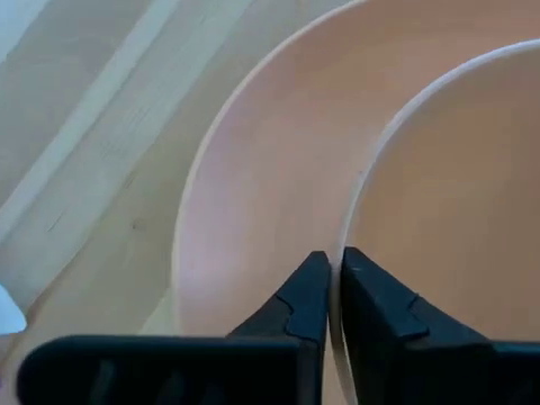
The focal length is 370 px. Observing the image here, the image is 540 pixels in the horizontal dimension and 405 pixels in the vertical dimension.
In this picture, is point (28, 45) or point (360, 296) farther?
point (28, 45)

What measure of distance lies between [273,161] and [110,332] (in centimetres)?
10.9

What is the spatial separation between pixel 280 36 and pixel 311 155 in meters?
0.064

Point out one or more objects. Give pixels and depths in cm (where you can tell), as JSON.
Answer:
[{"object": "bowl", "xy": [452, 225]}, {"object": "plate", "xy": [255, 214], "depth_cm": 17.1}]

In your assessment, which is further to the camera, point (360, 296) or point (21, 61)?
point (21, 61)

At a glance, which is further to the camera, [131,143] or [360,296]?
[131,143]

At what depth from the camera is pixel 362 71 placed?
174mm

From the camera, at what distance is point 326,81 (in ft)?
0.567

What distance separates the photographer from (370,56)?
173 mm

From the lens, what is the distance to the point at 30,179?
0.603 feet

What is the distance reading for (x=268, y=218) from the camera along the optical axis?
172 millimetres

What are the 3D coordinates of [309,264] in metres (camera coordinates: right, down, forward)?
(0.010, 0.016, 0.092)

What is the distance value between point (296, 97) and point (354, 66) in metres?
0.032

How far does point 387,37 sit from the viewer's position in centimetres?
17.1

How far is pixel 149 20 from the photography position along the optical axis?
191 mm

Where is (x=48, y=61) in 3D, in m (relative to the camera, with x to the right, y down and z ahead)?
(-0.111, -0.071, 0.191)

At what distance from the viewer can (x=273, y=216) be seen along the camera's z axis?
172 mm
